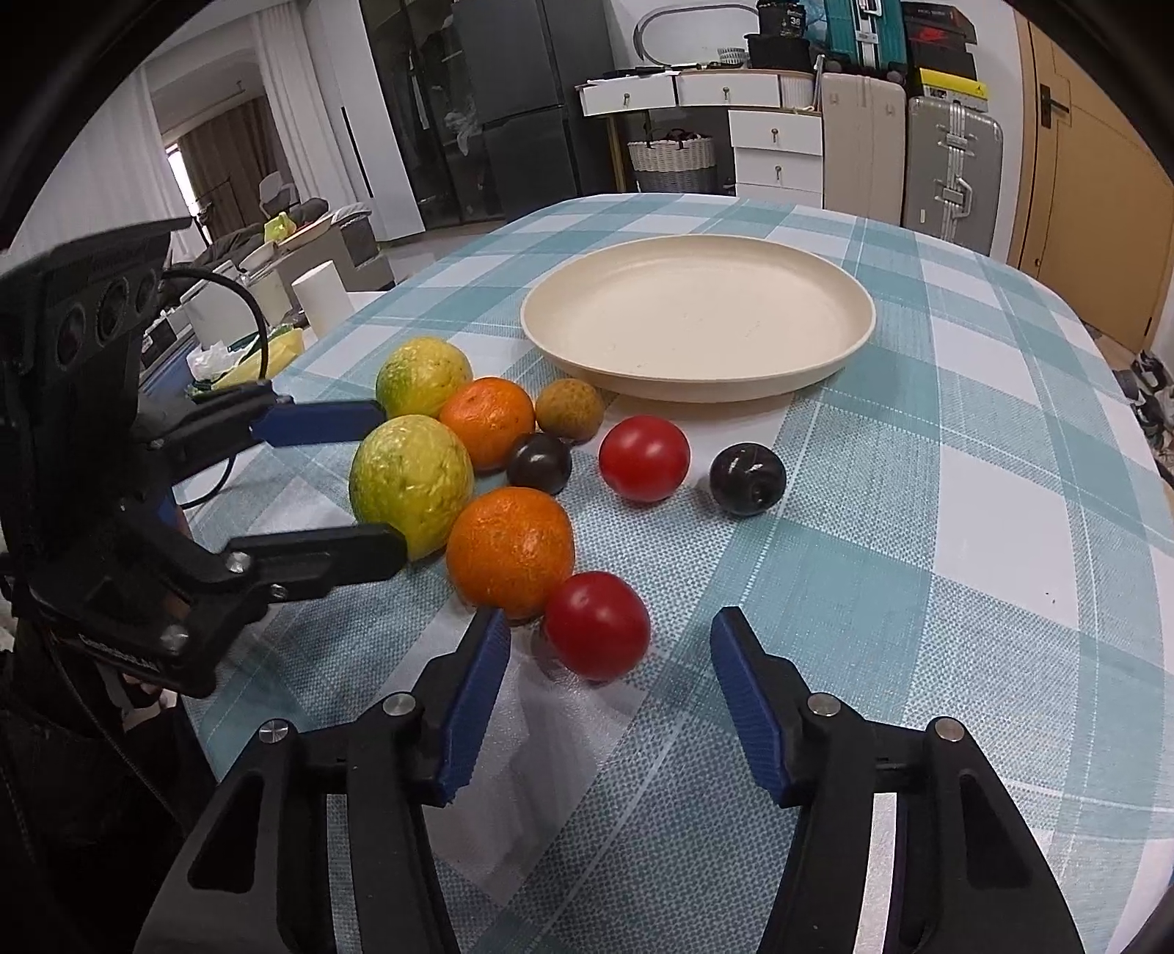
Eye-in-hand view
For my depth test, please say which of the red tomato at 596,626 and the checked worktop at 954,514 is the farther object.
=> the checked worktop
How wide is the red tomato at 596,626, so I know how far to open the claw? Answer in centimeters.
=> approx. 3 cm
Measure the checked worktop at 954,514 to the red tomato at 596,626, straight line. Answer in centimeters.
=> approx. 15 cm
